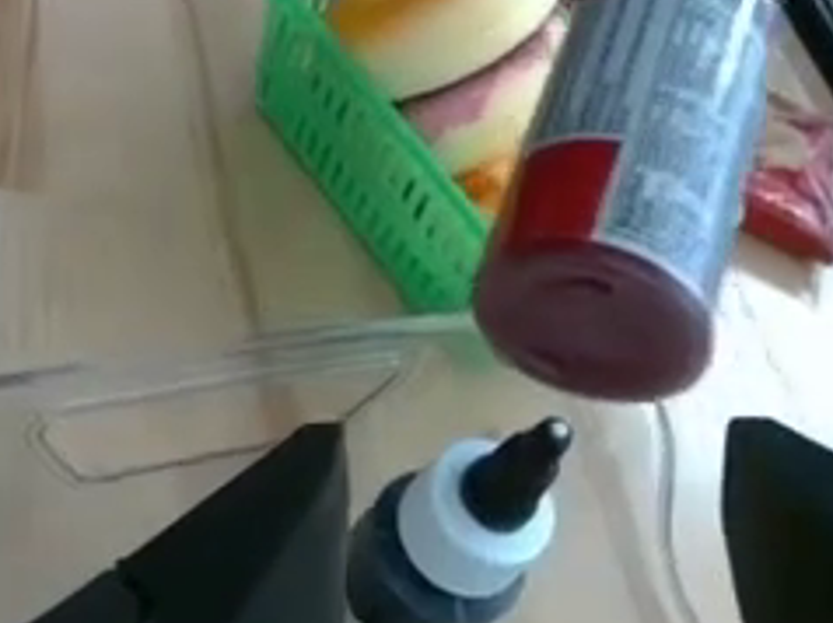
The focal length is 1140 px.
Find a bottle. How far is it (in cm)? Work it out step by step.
Pixel: (453, 530)
Edge pixels: (371, 510), (510, 611)
Span in pixels = √((510 − 371)² + (611 − 510)²) = 172 px
Real span ≈ 3.3 cm
Distance = focal length × real span / span in pixels = 1140 × 3.3 / 172 = 21.9 cm
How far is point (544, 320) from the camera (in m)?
0.155
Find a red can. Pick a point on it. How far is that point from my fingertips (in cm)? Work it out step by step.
Where the fingertips would meet: at (563, 482), depth ≈ 10.9 cm
Red can: at (624, 197), depth ≈ 15.2 cm
Ahead = object depth − fingertip depth = 15.2 − 10.9 = 4.3 cm
Right of the fingertips ≈ 1.2 cm
Down from the fingertips ≈ -3.0 cm
Straight-line distance = √(ahead² + right² + down²) = √(4.3² + 1.2² + (-3.0)²) = 5.4 cm
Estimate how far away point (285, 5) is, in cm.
36.7
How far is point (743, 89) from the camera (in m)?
0.171
